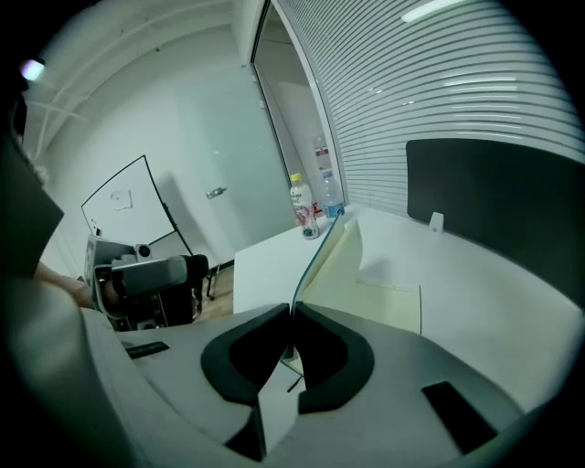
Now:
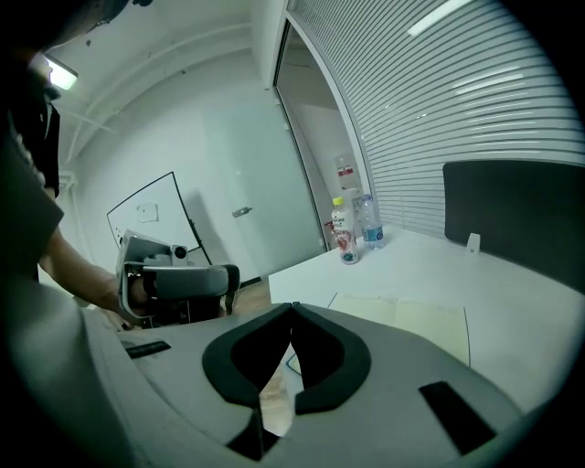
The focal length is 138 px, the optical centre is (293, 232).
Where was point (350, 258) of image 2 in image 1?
[310, 233]
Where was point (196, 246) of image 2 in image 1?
[171, 230]
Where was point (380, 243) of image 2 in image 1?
[341, 220]
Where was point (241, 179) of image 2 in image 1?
[214, 159]
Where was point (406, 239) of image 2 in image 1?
[369, 216]
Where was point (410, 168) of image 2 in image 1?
[376, 147]
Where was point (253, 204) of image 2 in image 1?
[227, 184]
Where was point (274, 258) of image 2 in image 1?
[250, 237]
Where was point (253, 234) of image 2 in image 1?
[228, 215]
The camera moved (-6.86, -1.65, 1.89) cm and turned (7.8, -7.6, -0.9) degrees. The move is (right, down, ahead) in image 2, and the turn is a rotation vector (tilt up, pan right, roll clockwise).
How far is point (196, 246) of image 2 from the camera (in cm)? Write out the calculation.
In image 1: (171, 230)
Lens distortion: too large to triangulate
Estimated depth ~ 134.0 cm
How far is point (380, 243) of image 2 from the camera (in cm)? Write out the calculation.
In image 1: (341, 220)
Lens distortion: too large to triangulate
Estimated depth ~ 44.1 cm
